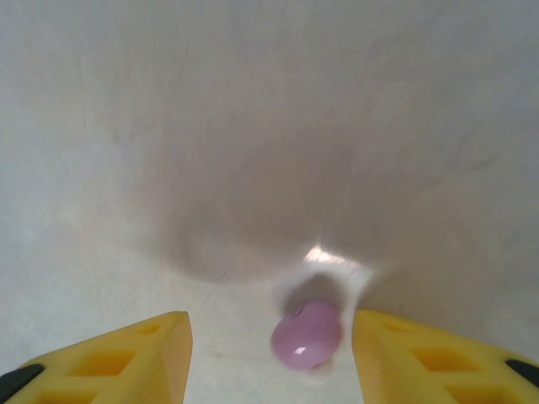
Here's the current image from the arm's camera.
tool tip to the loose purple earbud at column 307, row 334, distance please 0.011 meters
